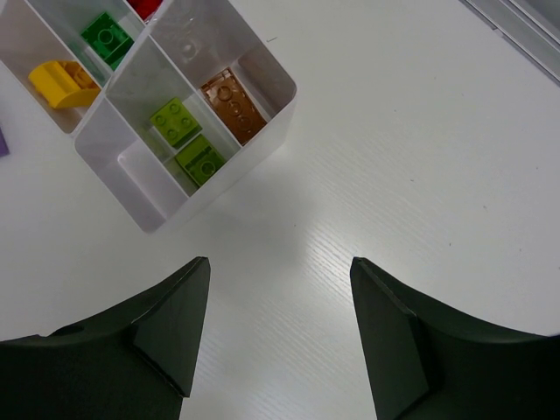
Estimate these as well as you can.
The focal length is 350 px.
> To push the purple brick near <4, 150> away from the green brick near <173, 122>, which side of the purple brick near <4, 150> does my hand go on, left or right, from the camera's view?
Right
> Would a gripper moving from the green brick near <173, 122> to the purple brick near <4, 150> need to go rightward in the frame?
No
